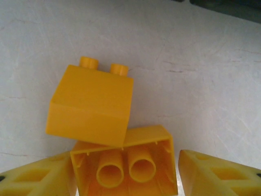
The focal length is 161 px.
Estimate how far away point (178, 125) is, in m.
0.099
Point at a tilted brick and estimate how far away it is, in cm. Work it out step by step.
Pixel: (91, 106)
Opposite edges: (54, 93), (130, 108)
Apparent size = sqrt((130 - 54)^2 + (108 - 93)^2) = 77 px
Physical size: about 3.1 cm
Distance = focal length * physical size / apparent size = 161 * 3.1 / 77 = 6.5 cm
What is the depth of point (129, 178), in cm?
8.2
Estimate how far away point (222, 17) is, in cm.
9.1
